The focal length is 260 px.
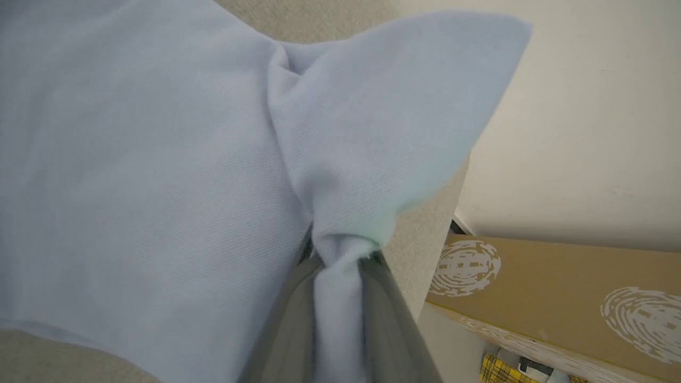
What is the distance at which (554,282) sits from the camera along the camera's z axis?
0.552 m

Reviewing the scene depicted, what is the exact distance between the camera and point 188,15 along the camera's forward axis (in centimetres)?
10.9

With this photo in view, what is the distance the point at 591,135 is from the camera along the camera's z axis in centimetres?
43.1

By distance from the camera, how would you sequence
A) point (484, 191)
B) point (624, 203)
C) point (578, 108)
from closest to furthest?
point (578, 108) < point (624, 203) < point (484, 191)

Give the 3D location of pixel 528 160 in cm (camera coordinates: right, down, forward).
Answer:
(39.3, -6.2, 53.9)

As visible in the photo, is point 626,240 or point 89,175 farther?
point 626,240

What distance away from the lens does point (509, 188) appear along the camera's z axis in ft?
2.081

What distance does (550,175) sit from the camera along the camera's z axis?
21.32 inches

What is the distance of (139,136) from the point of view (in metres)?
0.097

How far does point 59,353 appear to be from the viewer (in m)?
0.125

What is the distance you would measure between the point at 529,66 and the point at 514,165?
0.783ft

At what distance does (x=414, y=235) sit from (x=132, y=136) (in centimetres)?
24.9

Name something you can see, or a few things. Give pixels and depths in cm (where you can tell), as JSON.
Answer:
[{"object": "garment", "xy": [160, 160]}, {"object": "cardboard box", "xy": [558, 298], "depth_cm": 52.0}]

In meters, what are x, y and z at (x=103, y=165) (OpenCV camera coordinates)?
(-0.087, -0.009, 0.094)

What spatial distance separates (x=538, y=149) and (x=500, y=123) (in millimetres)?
92

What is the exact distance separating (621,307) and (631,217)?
18.6 cm

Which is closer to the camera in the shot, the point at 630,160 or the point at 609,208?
the point at 630,160

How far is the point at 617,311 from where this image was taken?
478 millimetres
